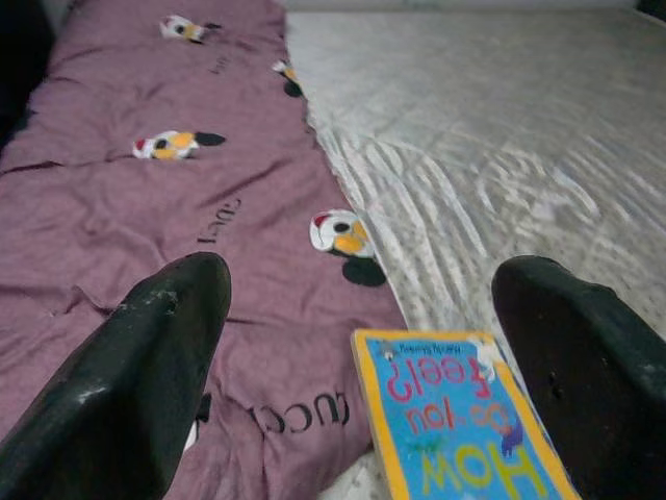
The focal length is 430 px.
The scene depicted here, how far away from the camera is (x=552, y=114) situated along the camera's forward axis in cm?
84.2

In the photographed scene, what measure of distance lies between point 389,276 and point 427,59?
2.332ft

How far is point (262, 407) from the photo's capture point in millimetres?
323

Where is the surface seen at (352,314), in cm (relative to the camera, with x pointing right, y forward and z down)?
(1.7, 43.3, 6.4)

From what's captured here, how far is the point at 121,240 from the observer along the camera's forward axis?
0.488 m

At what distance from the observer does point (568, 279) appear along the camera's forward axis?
0.265 feet

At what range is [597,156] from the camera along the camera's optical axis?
0.734 meters

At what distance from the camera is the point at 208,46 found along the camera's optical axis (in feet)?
3.012

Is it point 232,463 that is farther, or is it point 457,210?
point 457,210

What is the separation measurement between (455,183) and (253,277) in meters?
0.358

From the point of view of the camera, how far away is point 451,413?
36.4cm

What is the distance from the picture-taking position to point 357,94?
33.72 inches

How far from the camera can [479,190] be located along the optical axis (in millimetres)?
645

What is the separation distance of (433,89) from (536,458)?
0.748m

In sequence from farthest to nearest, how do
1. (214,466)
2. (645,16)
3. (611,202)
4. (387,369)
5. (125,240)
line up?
(645,16)
(611,202)
(125,240)
(387,369)
(214,466)

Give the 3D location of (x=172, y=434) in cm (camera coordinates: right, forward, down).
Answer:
(-2.8, 7.1, 3.1)

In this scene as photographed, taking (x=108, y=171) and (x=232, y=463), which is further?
(x=108, y=171)

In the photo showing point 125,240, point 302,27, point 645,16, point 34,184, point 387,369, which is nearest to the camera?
point 387,369

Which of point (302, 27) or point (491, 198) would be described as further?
point (302, 27)

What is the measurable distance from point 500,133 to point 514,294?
763 millimetres

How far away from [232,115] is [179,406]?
2.347ft

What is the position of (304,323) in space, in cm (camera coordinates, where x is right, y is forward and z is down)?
(-3.1, 41.9, 7.1)

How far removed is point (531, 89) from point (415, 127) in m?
0.344
